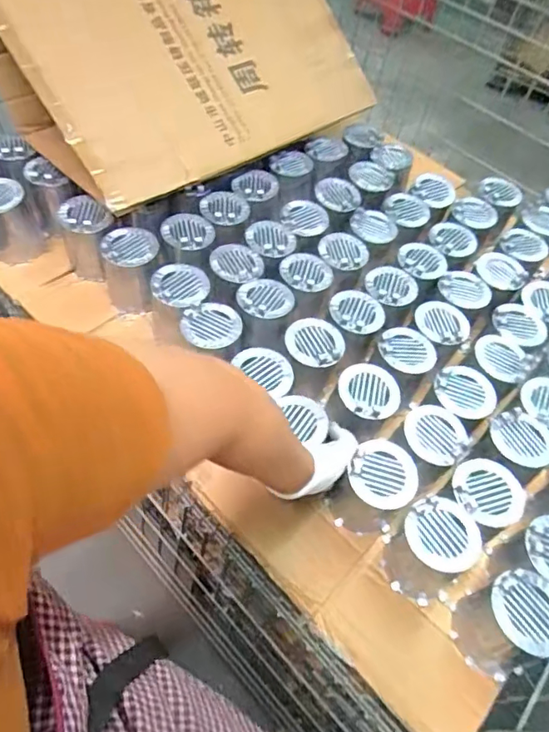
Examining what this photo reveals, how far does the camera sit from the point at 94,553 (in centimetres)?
111.4

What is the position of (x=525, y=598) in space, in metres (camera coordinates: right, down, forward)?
(0.275, 0.255, 0.555)

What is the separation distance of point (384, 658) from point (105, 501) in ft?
1.77

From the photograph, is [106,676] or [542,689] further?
[542,689]

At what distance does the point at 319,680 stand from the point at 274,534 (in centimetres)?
20.7

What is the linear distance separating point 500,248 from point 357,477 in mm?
551

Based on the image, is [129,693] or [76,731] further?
[129,693]

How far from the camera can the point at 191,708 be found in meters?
0.43

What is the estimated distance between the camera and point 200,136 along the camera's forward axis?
1109 mm

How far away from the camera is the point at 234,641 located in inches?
34.67

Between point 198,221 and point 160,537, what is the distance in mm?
563

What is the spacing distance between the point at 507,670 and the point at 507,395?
373 mm

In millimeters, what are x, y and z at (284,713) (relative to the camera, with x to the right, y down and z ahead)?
(17, 582, 847)

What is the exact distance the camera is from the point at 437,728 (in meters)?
0.57

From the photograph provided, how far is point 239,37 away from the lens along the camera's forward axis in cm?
93.2

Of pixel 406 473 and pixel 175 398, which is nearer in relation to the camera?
pixel 175 398

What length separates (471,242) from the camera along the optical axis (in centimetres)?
91.2

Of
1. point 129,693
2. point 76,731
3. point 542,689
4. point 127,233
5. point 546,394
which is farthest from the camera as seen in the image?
point 127,233

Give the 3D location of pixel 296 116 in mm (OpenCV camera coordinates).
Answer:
(46, -519, 1054)

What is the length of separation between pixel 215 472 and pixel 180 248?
1.172 ft

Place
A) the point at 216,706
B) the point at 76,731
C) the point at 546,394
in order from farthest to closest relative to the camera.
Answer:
1. the point at 546,394
2. the point at 216,706
3. the point at 76,731

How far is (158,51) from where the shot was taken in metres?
0.99

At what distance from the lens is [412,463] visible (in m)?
0.64
